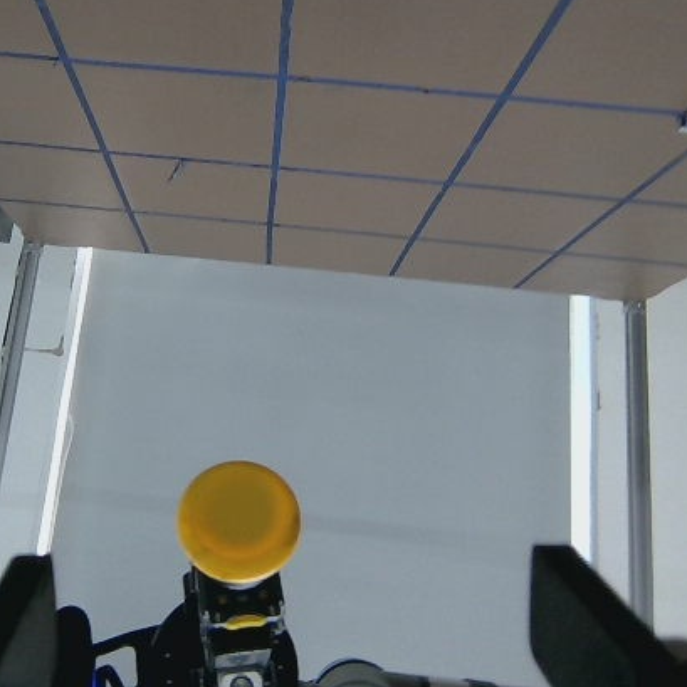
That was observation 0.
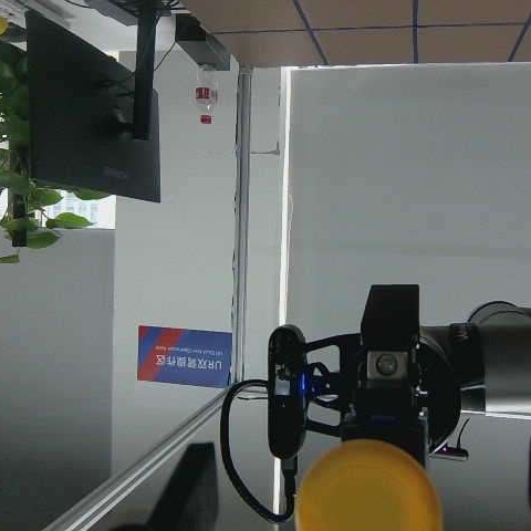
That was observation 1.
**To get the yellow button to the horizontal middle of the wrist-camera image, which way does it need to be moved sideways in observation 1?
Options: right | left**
left

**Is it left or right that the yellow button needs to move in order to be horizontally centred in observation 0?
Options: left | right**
right

